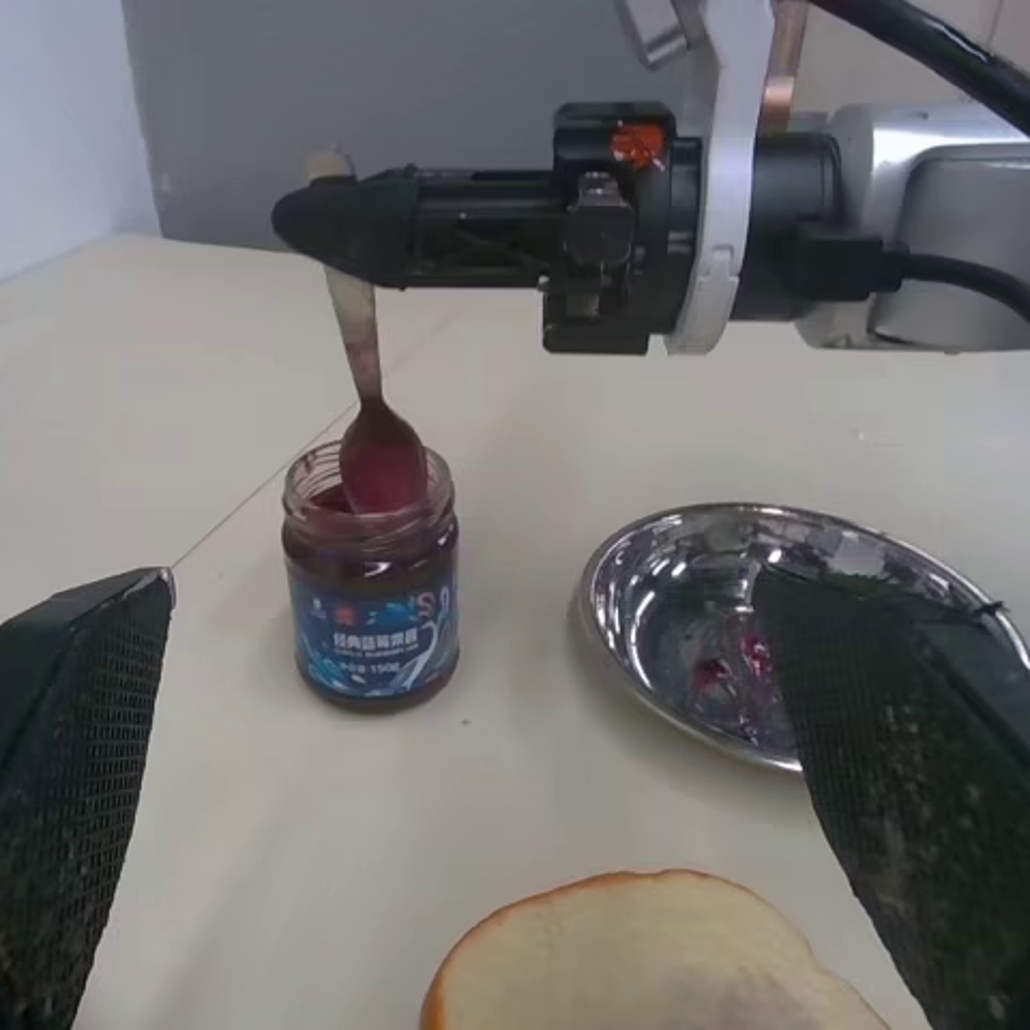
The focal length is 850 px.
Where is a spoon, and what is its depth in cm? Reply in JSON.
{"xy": [370, 406], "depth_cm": 26.0}
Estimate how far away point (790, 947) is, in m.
0.206
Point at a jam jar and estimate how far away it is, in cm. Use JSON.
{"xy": [370, 578], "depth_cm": 24.6}
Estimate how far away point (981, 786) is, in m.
0.063
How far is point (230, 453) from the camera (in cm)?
43.2
